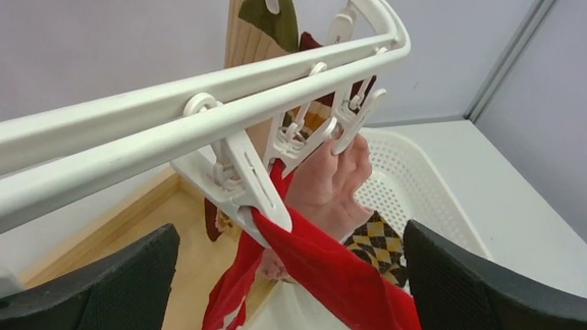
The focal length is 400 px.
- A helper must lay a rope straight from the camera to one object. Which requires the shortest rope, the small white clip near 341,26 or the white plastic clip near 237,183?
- The white plastic clip.
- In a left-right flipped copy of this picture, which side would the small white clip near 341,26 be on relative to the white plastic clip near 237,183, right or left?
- Left.
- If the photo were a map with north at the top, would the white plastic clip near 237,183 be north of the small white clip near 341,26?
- No.
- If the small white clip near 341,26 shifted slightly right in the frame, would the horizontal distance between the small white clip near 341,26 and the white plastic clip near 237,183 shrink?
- No.
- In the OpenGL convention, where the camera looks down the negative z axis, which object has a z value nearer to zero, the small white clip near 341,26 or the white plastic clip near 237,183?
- The white plastic clip.
